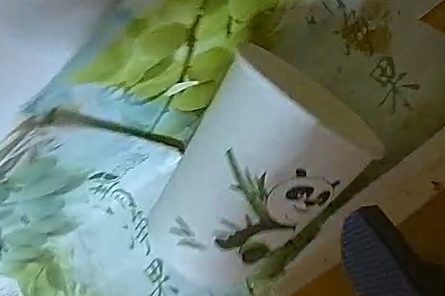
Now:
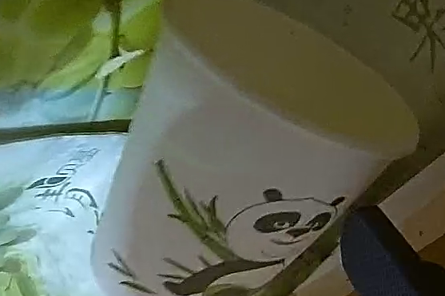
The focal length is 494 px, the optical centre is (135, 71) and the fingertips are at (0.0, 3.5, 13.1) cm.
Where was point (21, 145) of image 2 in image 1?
[102, 135]
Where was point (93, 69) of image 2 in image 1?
[164, 87]
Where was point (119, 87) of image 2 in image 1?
[175, 108]
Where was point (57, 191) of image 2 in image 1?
[106, 189]
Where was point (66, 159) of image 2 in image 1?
[124, 158]
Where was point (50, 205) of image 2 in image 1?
[97, 201]
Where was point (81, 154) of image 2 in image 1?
[137, 156]
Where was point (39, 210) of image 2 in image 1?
[87, 204]
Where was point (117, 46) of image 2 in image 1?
[184, 74]
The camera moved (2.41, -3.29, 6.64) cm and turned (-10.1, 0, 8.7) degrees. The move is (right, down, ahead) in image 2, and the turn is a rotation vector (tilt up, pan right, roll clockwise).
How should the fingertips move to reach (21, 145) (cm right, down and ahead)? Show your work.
Match in image 1: (102, 135)
Lens distortion: small
With the camera's turn undone = (102, 135) rotated by (10.1, 0, -8.7) degrees = (106, 52)
Disparity in y = 52 - 145 = -93 px
Pixels from centre = 52 - 71 = -19 px
Depth = (focal length × move down - pixels from centre × move ahead) / disparity = (494 × (-3.29) - (-19) × 6.64) / (-93) = (-1625.26 - (-126.16)) / (-93) = -1499.1 / (-93) = 16.1 cm
Right of the camera = (x - centre x) × depth / focal length = (21 - 135) × 16.1 / 494 = -3.7 cm
Down from the camera = (y - centre y) × depth / focal length = (145 - 71) × 16.1 / 494 = 2.4 cm
Offset = (right, down, depth) - fingertips = (-3.7, 2.4, 16.1) - (0.0, 3.5, 13.1) = (-3.7, -1.1, 3.0) cm
Would closing now pinch that exact spot? no
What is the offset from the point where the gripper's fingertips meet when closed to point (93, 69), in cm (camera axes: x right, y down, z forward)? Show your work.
Match in image 1: (164, 87)
Lens distortion: small
With the camera's turn undone = (164, 87) rotated by (10.1, 0, -8.7) degrees = (160, -5)
Disparity in y = -5 - 69 = -74 px
Pixels from centre = -5 - 71 = -76 px
Depth = (focal length × move down - pixels from centre × move ahead) / disparity = (494 × (-3.29) - (-76) × 6.64) / (-74) = (-1625.26 - (-504.64)) / (-74) = -1120.62 / (-74) = 15.1 cm
Right of the camera = (x - centre x) × depth / focal length = (93 - 135) × 15.1 / 494 = -1.3 cm
Down from the camera = (y - centre y) × depth / focal length = (69 - 71) × 15.1 / 494 = -0.1 cm
Offset = (right, down, depth) - fingertips = (-1.3, -0.1, 15.1) - (0.0, 3.5, 13.1) = (-1.3, -3.6, 2.0) cm
Would closing now pinch that exact spot? no
